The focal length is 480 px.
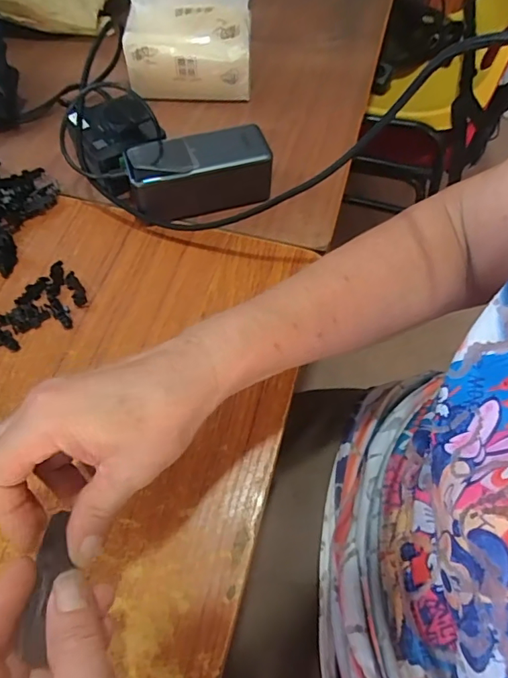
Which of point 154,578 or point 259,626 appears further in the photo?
point 259,626

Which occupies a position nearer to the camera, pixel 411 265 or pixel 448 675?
pixel 448 675

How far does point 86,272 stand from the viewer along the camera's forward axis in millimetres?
424

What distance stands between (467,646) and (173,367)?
186mm

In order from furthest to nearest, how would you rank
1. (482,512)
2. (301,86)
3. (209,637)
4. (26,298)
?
1. (301,86)
2. (26,298)
3. (209,637)
4. (482,512)

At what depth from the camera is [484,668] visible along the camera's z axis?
19.9cm

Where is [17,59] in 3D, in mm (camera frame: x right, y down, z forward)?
(-287, -337, 579)

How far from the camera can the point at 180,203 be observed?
0.448 meters

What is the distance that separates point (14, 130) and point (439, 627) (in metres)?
0.586

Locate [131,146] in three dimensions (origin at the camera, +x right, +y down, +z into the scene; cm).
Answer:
(-11.3, -17.7, 44.0)

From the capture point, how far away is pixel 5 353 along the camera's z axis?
1.252 feet

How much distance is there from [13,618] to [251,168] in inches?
14.81

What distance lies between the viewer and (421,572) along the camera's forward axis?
10.82 inches

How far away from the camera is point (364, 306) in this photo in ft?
0.978

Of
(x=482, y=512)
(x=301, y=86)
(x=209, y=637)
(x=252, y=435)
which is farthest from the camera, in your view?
(x=301, y=86)

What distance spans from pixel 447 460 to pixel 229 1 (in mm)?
505

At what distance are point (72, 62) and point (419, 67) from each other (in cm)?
68.4

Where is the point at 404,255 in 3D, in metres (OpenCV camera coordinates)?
(0.097, -0.054, 0.310)

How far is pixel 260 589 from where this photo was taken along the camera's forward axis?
1.302ft

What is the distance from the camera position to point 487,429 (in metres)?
0.241

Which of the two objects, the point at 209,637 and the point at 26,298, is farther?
the point at 26,298

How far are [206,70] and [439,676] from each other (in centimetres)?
56.0

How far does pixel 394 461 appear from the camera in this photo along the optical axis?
344 mm
